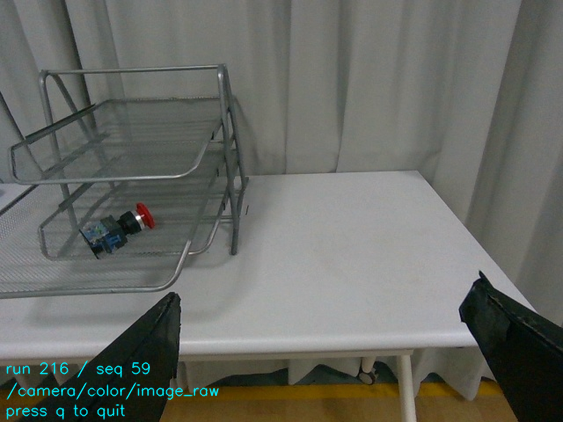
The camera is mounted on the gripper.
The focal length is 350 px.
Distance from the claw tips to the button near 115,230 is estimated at 42.4 cm.
